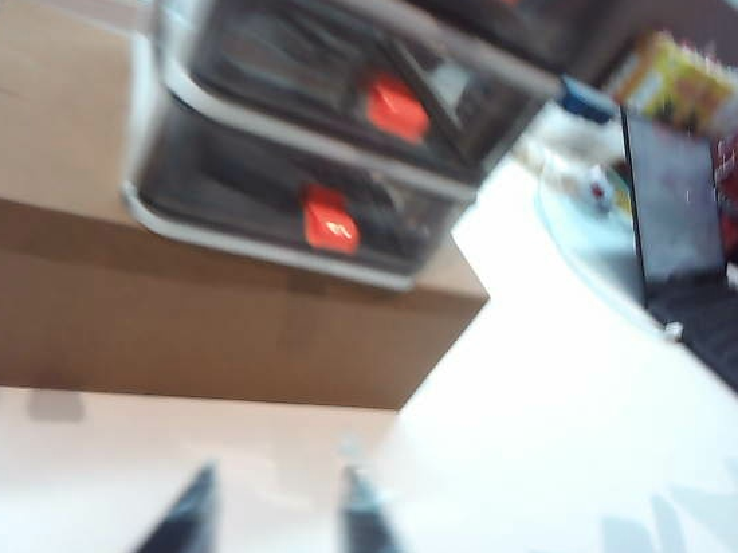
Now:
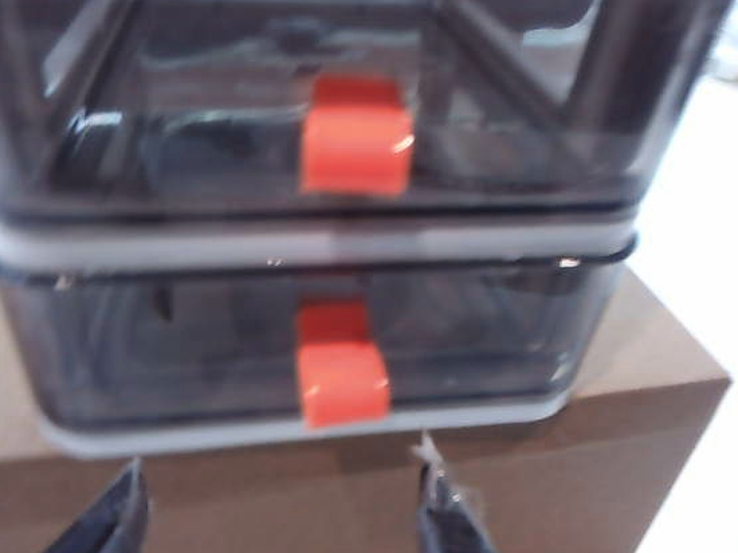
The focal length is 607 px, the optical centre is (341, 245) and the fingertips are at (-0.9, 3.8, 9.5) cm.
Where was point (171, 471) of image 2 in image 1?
[200, 259]
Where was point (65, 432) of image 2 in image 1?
[150, 214]
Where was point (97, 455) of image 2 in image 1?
[167, 235]
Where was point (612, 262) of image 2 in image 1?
[461, 210]
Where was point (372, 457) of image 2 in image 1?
[308, 285]
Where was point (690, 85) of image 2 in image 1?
[512, 142]
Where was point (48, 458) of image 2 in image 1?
[138, 227]
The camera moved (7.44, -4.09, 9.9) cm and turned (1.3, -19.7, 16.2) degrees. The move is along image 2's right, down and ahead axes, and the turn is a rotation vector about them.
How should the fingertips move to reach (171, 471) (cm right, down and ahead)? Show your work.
In image 1: (200, 259)
Lens distortion: small
Corrected for the turn = (200, 259) rotated by (-1.3, 19.7, -16.2) degrees = (420, 281)
Parallax in x = 420 − 171 = 249 px
Pixels from centre = 420 − 341 = 79 px
Depth = (focal length × move right − pixels from centre × move ahead) / parallax = (607 × 7.44 − 79 × 9.9) / 249 = (4516.08 − 782.1) / 249 = 3733.98 / 249 = 15.0 cm
Right of the camera = (x − centre x) × depth / focal length = (171 − 341) × 15.0 / 607 = -4.2 cm
Down from the camera = (y − centre y) × depth / focal length = (471 − 245) × 15.0 / 607 = 5.6 cm
From the fingertips = (right, down, depth) − fingertips = (-4.2, 5.6, 15.0) − (-0.9, 3.8, 9.5) = (-3.3, 1.8, 5.5) cm
Would the fingertips close on that exact spot? no
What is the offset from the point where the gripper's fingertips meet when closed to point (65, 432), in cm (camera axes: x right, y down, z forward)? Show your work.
In image 1: (150, 214)
Lens distortion: small
Corrected for the turn = (150, 214) rotated by (-1.3, 19.7, -16.2) degrees = (363, 252)
Parallax in x = 363 − 65 = 298 px
Pixels from centre = 363 − 341 = 22 px
Depth = (focal length × move right − pixels from centre × move ahead) / parallax = (607 × 7.44 − 22 × 9.9) / 298 = (4516.08 − 217.8) / 298 = 4298.28 / 298 = 14.4 cm
Right of the camera = (x − centre x) × depth / focal length = (65 − 341) × 14.4 / 607 = -6.5 cm
Down from the camera = (y − centre y) × depth / focal length = (432 − 245) × 14.4 / 607 = 4.4 cm
From the fingertips = (right, down, depth) − fingertips = (-6.5, 4.4, 14.4) − (-0.9, 3.8, 9.5) = (-5.6, 0.6, 4.9) cm
Would the fingertips close on that exact spot? no
